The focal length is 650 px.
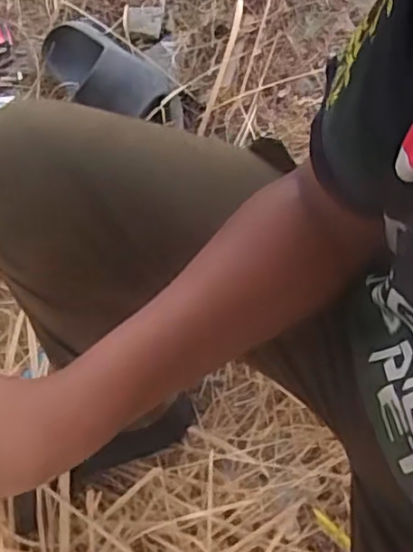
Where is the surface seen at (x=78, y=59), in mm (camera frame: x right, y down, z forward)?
(-186, -312, 910)

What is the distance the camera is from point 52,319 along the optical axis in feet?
2.066

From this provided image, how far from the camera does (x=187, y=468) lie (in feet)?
2.718

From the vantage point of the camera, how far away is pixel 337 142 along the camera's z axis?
352 millimetres

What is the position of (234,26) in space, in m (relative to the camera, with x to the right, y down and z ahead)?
(0.040, -0.364, 0.906)

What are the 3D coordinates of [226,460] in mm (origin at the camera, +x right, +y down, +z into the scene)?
(26, 216, 823)

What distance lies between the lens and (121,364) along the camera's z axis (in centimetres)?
37.9

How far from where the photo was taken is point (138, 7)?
926mm

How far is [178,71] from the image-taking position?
0.908 m

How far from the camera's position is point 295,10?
0.891 m

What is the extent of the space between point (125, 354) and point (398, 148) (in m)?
0.191

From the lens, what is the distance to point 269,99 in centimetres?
88.2

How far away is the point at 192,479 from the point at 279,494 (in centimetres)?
11.1

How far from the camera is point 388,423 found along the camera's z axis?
15.62 inches
